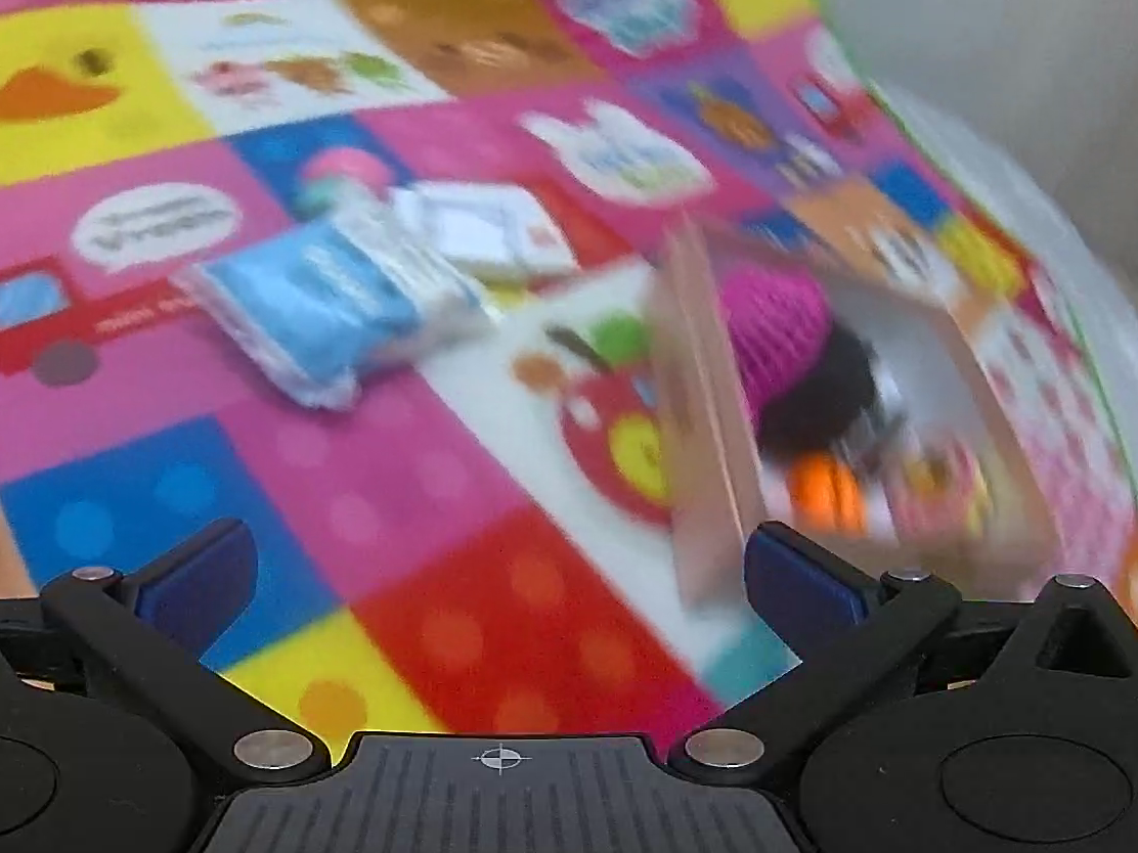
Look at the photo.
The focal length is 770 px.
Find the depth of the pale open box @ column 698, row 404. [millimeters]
323 mm.
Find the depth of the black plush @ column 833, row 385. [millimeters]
347 mm.
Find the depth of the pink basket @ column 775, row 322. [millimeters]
360 mm.
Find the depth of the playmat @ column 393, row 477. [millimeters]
305 mm.
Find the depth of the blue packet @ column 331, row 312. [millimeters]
304 mm.
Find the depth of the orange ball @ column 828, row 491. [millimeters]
360 mm.
